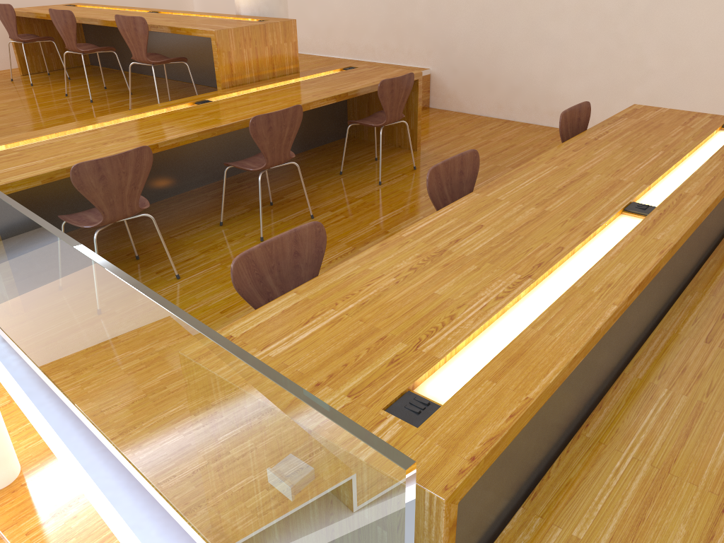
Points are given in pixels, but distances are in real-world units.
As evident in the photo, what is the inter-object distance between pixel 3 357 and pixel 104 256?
78 cm

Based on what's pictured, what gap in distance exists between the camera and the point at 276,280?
1.93m

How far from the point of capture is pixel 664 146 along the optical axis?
9.64 feet

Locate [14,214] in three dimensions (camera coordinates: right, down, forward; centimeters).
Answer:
(-110, -18, 198)

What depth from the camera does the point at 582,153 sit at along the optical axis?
9.41 feet

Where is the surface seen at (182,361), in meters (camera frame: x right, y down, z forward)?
(-0.41, 0.20, 1.42)

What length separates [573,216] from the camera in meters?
2.22

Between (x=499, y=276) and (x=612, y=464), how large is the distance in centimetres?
59

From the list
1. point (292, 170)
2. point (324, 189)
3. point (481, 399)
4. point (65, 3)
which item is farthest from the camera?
point (65, 3)

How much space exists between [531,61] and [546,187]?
340cm

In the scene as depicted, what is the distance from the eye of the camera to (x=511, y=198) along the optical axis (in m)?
2.39

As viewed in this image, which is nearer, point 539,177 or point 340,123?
point 539,177

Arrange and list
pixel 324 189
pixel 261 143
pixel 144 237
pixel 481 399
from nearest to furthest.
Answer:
1. pixel 481 399
2. pixel 261 143
3. pixel 144 237
4. pixel 324 189

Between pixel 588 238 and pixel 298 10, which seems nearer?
pixel 588 238

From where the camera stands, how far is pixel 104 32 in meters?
6.30

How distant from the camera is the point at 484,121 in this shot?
5.73 m

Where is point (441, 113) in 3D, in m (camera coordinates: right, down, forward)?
(0.77, -1.52, 6.05)

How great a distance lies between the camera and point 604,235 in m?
2.13

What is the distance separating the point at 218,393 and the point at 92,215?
192 cm

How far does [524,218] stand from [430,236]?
0.37m

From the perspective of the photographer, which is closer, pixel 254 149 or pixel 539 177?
pixel 539 177

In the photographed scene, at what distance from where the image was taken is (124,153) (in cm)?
272

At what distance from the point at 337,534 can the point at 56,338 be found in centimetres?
141
